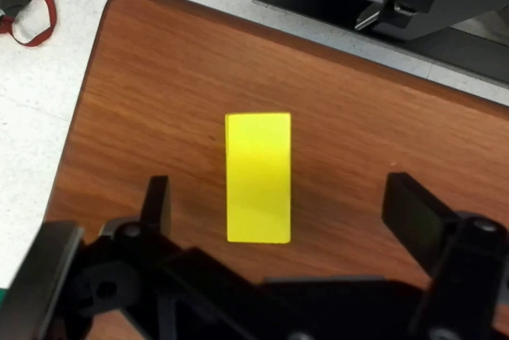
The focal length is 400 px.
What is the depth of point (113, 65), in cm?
19.9
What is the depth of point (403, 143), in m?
0.184
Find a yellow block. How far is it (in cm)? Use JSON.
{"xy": [258, 131], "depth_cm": 17.5}
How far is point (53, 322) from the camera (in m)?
0.083
